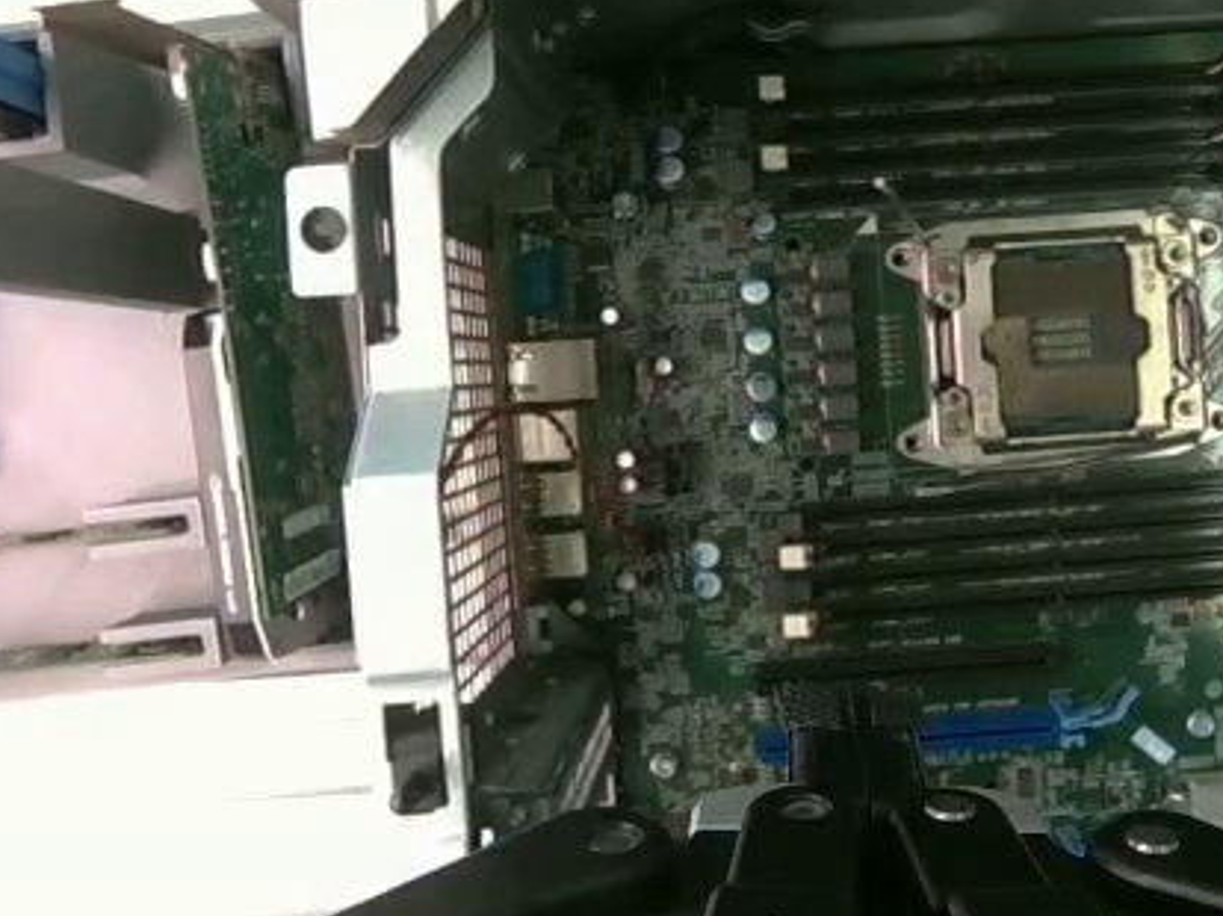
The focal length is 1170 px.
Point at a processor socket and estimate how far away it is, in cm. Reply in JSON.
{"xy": [1062, 323], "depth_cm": 35.1}
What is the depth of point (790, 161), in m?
0.347
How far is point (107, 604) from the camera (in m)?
0.361
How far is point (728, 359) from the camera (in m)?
0.353
